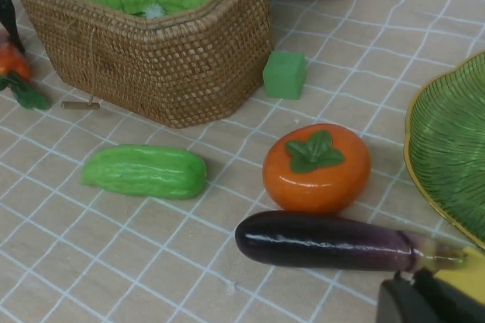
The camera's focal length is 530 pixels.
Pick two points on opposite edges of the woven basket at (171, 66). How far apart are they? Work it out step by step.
True size ≈ 25.5 cm
Edge pixels: (45, 49), (272, 49)
Size in the image = 272 - 45 = 227 px
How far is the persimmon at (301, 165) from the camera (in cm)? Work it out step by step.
True size ≈ 8.4 cm
Edge pixels: (264, 162), (369, 172)
Size in the image = sqrt((369 - 264)^2 + (172 - 162)^2) = 105 px
Depth = focal length * true size / size in the image = 530 * 8.4 / 105 = 42.4 cm
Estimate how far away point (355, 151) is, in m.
0.42
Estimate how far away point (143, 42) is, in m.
0.47
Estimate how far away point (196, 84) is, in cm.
50.1
